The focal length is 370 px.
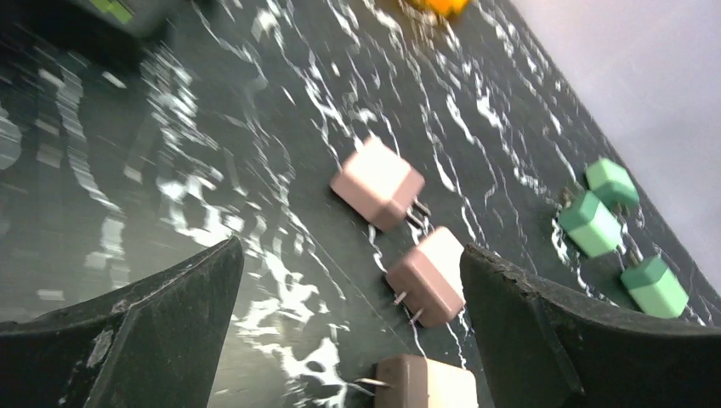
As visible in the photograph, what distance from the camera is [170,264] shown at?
0.166m

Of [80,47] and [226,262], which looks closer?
[226,262]

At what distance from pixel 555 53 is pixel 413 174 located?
0.502 m

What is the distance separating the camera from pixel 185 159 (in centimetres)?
19.5

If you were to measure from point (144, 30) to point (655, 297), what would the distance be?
16.83 inches

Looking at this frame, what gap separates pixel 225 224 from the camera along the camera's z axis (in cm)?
18.8

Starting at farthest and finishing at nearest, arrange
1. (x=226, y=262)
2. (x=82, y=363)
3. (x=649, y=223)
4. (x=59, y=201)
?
1. (x=649, y=223)
2. (x=59, y=201)
3. (x=226, y=262)
4. (x=82, y=363)

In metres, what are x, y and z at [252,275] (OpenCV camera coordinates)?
(-0.050, 0.034, 0.181)

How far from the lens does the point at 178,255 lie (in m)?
0.170

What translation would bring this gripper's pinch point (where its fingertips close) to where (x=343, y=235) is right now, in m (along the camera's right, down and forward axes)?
(-0.004, -0.001, 0.069)

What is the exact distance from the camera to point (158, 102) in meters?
0.204

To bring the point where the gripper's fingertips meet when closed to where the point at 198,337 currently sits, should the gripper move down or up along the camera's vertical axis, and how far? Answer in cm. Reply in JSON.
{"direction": "down", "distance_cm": 2.2}

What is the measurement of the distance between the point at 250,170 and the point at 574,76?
55.9cm

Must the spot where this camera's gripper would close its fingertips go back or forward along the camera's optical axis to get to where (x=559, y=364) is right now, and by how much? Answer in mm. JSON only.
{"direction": "back", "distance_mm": 72}

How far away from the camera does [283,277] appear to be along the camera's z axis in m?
0.188

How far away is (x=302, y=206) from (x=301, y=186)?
13 mm

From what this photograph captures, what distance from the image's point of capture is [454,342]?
0.713 ft

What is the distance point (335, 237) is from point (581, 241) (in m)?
0.239

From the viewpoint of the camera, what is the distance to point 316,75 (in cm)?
27.9

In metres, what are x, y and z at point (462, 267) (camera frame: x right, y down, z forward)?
(0.043, 0.024, 0.147)

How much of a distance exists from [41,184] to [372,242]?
0.165m

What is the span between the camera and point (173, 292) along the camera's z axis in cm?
9.6

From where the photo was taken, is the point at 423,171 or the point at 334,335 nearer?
the point at 334,335

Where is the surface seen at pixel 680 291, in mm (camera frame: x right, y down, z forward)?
(293, 75, 325)

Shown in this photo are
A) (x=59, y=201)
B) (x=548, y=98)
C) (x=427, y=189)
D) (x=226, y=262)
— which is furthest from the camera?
(x=548, y=98)

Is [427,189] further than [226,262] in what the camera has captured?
Yes

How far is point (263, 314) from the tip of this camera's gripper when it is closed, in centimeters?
5.8
